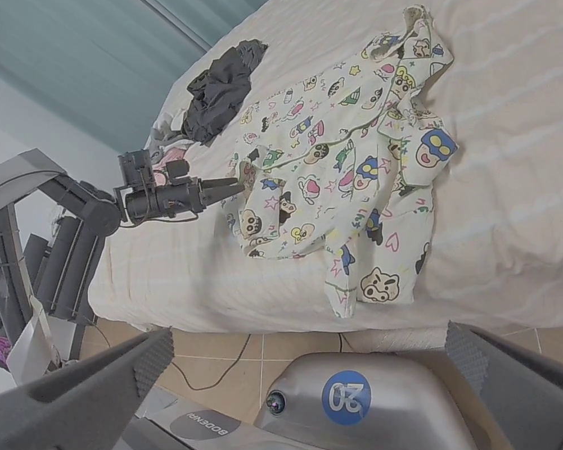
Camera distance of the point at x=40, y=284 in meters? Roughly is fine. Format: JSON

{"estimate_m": 1.95}

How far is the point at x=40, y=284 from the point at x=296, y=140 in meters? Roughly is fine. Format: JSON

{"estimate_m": 2.51}

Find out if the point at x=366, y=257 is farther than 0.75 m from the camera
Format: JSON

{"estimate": false}

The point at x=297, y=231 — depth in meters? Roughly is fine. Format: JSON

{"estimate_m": 0.44}

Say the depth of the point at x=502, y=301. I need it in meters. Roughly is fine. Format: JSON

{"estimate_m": 0.27}

